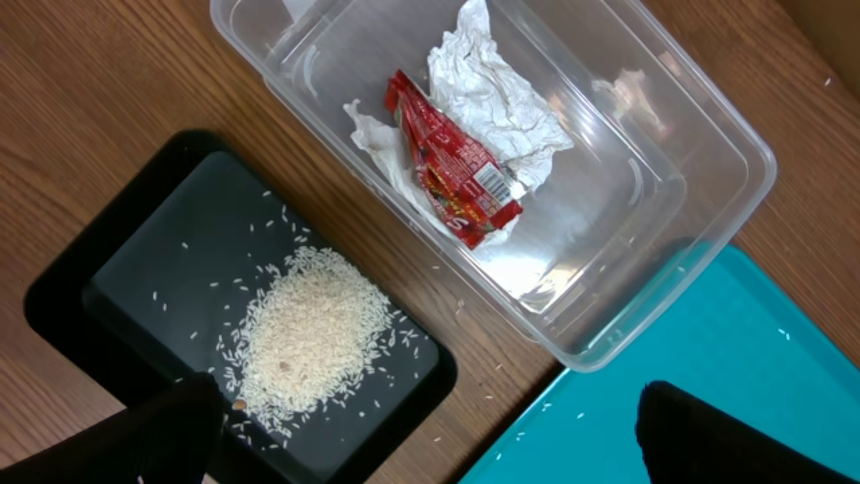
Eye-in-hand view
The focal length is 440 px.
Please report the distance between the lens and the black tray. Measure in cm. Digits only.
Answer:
34.0
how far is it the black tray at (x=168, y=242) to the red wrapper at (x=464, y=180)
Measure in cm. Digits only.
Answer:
23.5
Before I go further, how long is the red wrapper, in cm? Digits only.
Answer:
13.3
